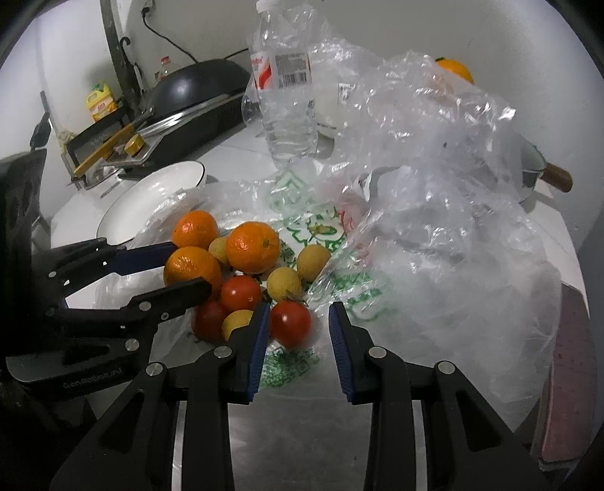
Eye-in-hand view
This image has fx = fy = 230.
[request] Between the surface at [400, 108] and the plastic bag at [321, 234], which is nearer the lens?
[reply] the surface at [400, 108]
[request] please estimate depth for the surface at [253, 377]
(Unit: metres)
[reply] roughly 0.073 m
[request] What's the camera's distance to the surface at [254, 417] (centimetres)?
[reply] roughly 10.5 cm
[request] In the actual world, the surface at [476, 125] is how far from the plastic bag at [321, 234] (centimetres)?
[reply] roughly 14.9 cm
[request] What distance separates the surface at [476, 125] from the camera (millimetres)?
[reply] roughly 89 mm
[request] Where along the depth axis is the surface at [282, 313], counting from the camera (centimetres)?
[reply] roughly 12.9 cm
